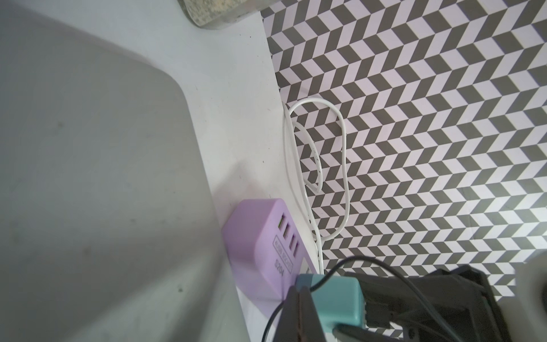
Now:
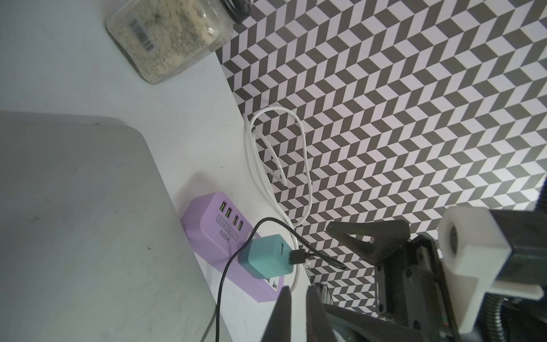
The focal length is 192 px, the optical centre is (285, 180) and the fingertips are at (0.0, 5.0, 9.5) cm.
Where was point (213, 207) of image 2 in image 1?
[272, 224]
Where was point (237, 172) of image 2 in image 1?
[276, 169]
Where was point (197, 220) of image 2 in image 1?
[250, 243]
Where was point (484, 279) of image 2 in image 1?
out of view
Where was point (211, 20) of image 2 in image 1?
out of view
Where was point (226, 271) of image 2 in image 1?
[274, 318]
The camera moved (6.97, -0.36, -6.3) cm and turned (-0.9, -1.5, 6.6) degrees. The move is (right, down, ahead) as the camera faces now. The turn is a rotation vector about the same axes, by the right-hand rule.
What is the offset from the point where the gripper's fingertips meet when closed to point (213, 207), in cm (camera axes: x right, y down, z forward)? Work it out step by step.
Match in image 1: (272, 224)
Lens distortion: small
With the camera's turn undone = (272, 224) rotated by (0.9, 1.5, -6.6) degrees = (282, 222)
Shift in x = 282 - 213 = 69 px
Pixels from centre = 282 - 285 = -3 px
Depth = (focal length * move right - pixels from centre * move ahead) / shift = (192 * 6.97 - (-3) * (-6.3)) / 69 = (1338.24 - 18.9) / 69 = 1319.34 / 69 = 19.1 cm
Right of the camera = (x - centre x) * depth / focal length = (213 - 285) * 19.1 / 192 = -7.2 cm
Down from the camera = (y - centre y) * depth / focal length = (207 - 180) * 19.1 / 192 = 2.7 cm
Offset = (right, down, depth) - fingertips = (-7.2, 2.7, 19.1) - (0.0, 5.0, 9.5) = (-7.2, -2.3, 9.6) cm
If I closed now, would that point be between the fingertips? no
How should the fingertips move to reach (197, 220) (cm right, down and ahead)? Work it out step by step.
Match in image 1: (250, 243)
Lens distortion: small
With the camera's turn undone = (250, 243) rotated by (0.9, 1.5, -6.6) degrees = (263, 243)
Shift in x = 263 - 197 = 66 px
Pixels from centre = 263 - 285 = -22 px
Depth = (focal length * move right - pixels from centre * move ahead) / shift = (192 * 6.97 - (-22) * (-6.3)) / 66 = (1338.24 - 138.6) / 66 = 1199.64 / 66 = 18.2 cm
Right of the camera ≈ -8.4 cm
Down from the camera ≈ 3.6 cm
Offset = (right, down, depth) - fingertips = (-8.4, 3.6, 18.2) - (0.0, 5.0, 9.5) = (-8.4, -1.4, 8.7) cm
If I closed now, would that point be between the fingertips? no
